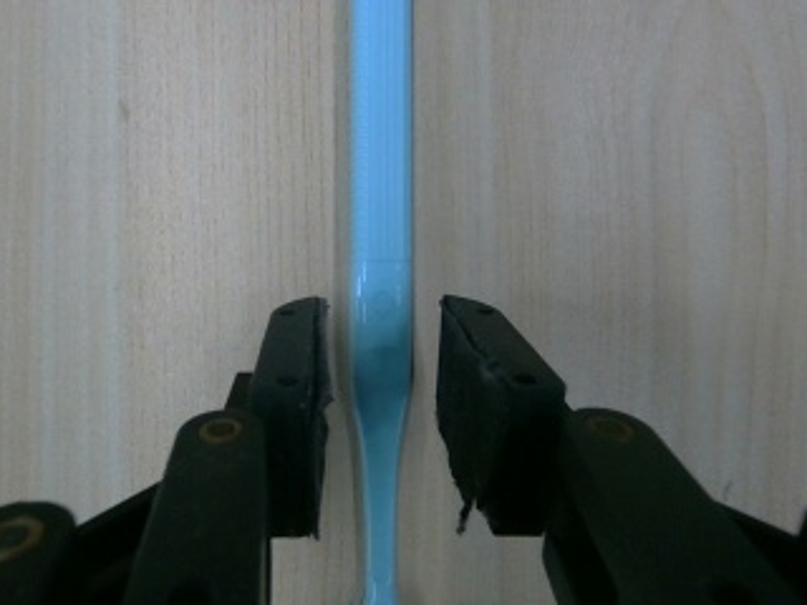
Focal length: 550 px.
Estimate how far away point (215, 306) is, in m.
0.120
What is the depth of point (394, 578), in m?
0.120
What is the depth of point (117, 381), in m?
0.119
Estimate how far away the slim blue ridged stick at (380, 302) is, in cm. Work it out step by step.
True span ≈ 1.1 cm
Edges: (351, 302), (409, 302)
Apparent span = 409 - 351 = 58 px
Depth = focal length · true span / apparent span = 550 · 1.1 / 58 = 10.4 cm
